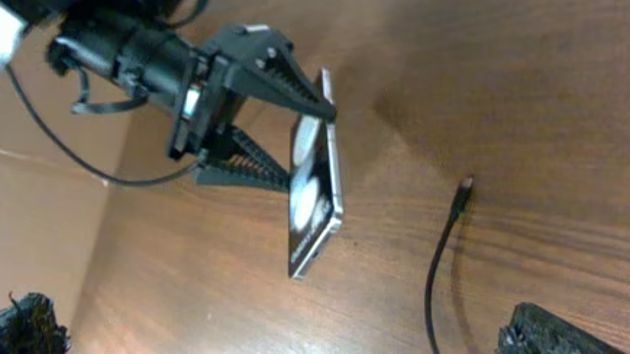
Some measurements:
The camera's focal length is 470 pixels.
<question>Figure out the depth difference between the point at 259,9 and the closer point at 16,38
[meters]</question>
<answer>0.365 m</answer>
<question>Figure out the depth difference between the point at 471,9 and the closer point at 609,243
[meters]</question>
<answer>0.111 m</answer>
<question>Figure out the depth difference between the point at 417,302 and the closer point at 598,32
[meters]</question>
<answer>0.046 m</answer>
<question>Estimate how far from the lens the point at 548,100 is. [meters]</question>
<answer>0.318 m</answer>
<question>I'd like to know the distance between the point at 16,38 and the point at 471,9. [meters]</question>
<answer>0.337 m</answer>
